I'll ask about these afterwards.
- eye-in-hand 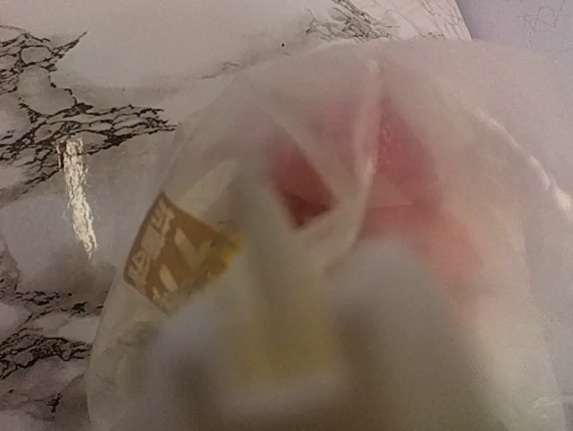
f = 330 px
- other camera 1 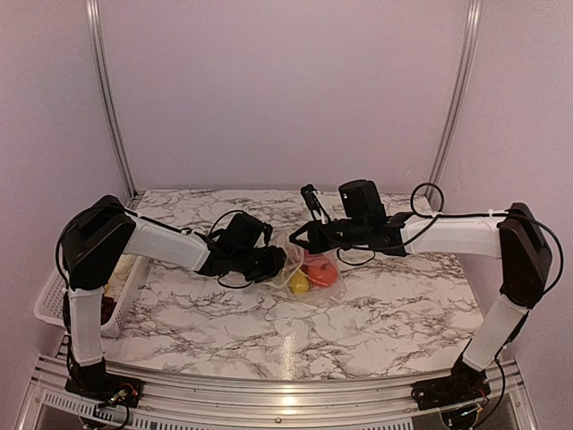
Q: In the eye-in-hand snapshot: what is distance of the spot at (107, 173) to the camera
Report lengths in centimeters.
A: 10.6
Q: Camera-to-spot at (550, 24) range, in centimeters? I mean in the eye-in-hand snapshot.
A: 38.2
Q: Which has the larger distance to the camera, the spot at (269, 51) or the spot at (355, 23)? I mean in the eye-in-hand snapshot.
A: spot at (355, 23)
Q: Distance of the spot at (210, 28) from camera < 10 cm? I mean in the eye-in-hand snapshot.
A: No.
